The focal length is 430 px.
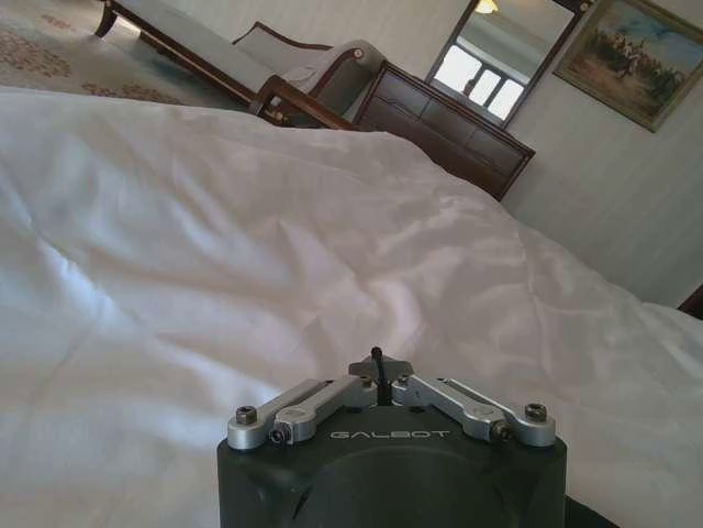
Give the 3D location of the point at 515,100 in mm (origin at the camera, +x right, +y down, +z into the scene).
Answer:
(1155, -1206, 3077)

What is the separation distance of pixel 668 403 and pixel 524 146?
2507 mm

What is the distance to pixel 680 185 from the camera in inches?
116.72

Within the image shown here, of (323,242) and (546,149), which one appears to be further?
(546,149)

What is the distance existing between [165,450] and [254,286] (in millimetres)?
139

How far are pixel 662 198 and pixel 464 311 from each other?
3341 millimetres

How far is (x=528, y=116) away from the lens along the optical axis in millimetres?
3093

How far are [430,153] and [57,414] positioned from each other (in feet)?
9.66

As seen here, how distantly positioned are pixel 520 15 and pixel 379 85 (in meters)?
1.08

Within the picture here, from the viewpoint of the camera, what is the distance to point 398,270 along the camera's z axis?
0.46 meters

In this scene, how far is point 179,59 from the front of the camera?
10.744 feet

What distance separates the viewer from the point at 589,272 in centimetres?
116.9

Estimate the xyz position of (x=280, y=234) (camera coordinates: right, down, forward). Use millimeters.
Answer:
(-62, -29, 365)

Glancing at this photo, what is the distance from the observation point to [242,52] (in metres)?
3.25

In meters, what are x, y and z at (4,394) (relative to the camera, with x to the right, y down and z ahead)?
(-0.129, 0.046, 0.159)

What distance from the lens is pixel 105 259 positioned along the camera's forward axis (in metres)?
0.23

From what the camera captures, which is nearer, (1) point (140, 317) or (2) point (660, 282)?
(1) point (140, 317)

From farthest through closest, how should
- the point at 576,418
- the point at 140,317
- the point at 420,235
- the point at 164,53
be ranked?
the point at 164,53
the point at 420,235
the point at 576,418
the point at 140,317

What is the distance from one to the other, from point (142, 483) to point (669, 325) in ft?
4.22

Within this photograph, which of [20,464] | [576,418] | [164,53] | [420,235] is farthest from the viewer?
[164,53]

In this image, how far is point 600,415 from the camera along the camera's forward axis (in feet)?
1.31

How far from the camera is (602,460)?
0.33 metres

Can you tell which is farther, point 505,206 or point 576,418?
point 505,206
